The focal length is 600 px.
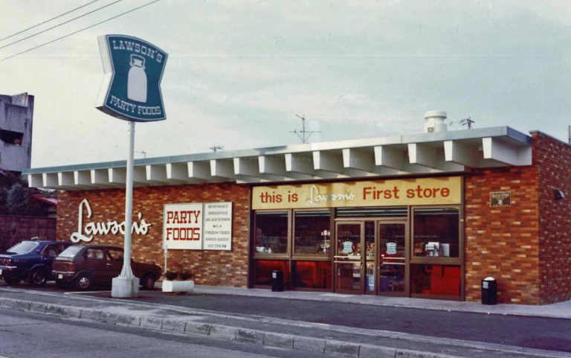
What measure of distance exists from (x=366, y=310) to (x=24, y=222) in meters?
20.2

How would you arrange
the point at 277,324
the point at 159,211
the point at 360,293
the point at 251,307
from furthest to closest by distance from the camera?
the point at 159,211 > the point at 360,293 > the point at 251,307 > the point at 277,324

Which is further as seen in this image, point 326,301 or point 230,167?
point 230,167

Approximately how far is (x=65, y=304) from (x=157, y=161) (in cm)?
830

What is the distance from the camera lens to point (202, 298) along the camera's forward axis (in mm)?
16719

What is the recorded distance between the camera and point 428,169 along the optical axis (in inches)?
666

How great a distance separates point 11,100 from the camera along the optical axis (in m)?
55.3

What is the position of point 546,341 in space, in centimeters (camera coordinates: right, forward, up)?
(435, 996, -271)

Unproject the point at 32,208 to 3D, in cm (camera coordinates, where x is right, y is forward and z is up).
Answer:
(-1733, 4097, -198)

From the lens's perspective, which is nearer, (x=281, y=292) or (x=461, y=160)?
(x=461, y=160)

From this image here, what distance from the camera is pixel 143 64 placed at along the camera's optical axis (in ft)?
55.4

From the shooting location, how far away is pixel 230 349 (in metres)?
9.30

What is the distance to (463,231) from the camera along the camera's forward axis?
1634cm

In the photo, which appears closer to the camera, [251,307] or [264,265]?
[251,307]

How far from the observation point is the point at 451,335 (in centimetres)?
1052

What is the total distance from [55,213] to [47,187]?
465 inches

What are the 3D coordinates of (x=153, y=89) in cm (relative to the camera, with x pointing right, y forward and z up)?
(-381, 1728, 258)

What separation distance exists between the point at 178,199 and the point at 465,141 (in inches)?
458

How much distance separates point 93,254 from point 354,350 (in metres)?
12.3

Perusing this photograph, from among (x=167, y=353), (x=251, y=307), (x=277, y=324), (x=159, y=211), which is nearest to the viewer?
(x=167, y=353)

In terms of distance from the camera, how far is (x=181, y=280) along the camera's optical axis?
1797cm

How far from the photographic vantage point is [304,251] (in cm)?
1955

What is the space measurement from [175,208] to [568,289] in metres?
13.7
